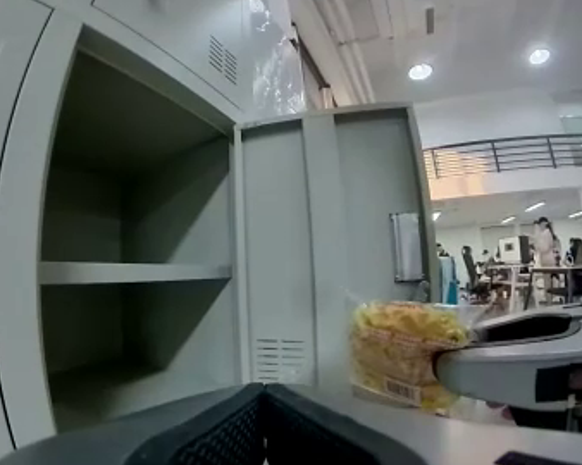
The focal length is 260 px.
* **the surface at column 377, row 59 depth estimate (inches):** 208.0
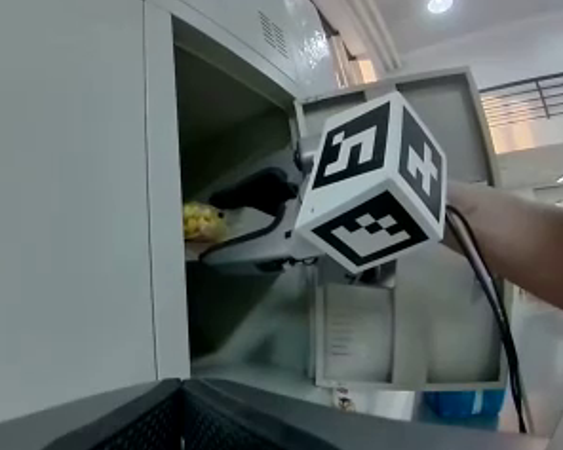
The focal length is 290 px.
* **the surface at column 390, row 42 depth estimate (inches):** 234.2
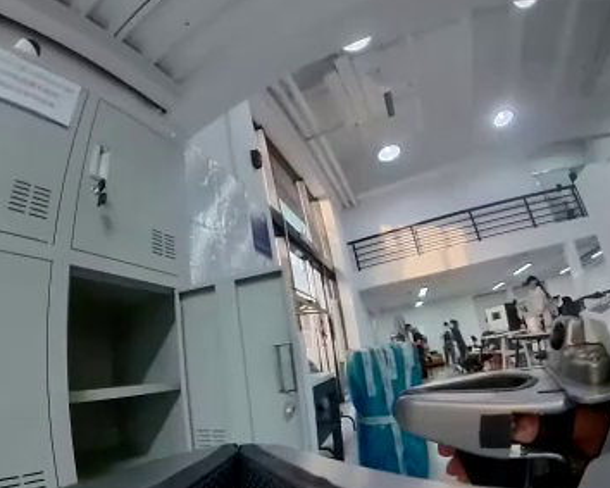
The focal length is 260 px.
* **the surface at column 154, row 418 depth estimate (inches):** 18.8
